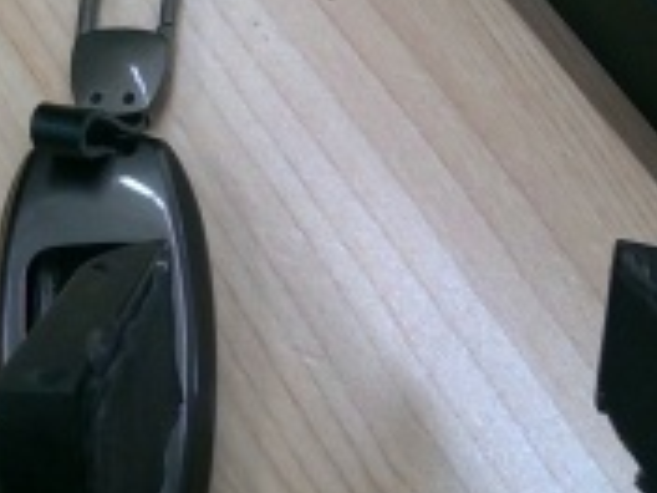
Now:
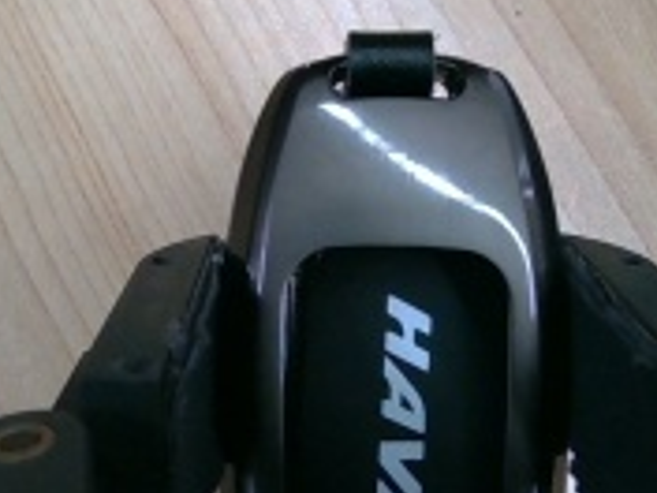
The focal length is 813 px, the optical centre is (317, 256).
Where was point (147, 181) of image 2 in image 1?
out of view
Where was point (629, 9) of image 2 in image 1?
out of view
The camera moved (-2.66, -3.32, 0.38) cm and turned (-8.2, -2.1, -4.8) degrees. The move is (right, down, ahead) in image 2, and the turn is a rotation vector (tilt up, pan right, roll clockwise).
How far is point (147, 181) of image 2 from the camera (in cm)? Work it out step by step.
In image 1: out of view, so can't triangulate
Depth by eye ~ 16.7 cm
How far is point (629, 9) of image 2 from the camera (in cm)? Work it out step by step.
In image 1: out of view, so can't triangulate
Depth by eye ~ 17.3 cm
